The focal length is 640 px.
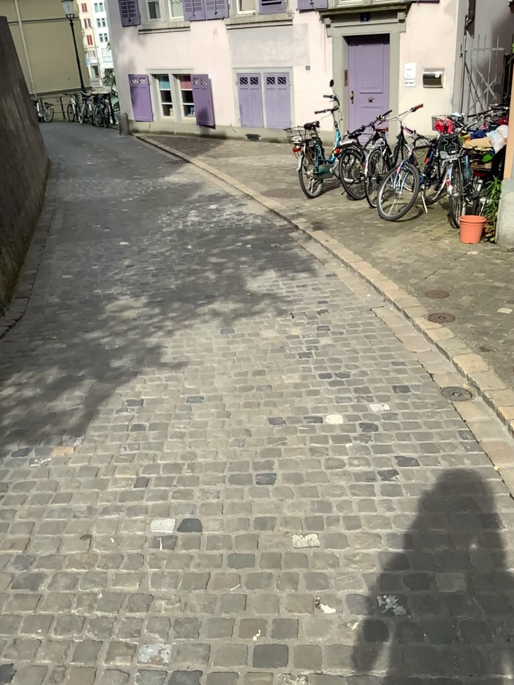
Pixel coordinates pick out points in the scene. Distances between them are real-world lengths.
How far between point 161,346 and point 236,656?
8.43 feet

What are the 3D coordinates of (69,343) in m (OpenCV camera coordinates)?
(-1.27, 0.00, 4.35)

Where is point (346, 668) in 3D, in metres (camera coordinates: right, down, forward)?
(0.26, 0.92, 1.84)

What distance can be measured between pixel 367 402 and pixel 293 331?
111cm

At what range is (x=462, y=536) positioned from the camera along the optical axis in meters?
2.37

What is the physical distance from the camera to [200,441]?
3082 mm

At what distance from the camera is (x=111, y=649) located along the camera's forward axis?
75.8 inches

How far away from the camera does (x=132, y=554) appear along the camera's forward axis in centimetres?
233

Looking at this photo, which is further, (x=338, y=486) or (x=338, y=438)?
(x=338, y=438)

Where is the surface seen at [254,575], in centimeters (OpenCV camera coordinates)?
(-1, 80, 221)

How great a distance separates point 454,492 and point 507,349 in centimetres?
147

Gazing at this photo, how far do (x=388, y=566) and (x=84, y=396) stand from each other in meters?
2.01

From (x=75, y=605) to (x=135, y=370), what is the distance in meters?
1.94

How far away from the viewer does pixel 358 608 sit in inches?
80.8

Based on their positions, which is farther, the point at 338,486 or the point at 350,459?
the point at 350,459

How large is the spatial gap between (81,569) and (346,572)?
0.92 meters

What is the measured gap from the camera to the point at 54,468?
289 cm

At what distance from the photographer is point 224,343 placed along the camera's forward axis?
4.23 meters

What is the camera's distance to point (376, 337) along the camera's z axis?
4.20 meters

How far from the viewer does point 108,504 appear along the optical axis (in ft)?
8.60
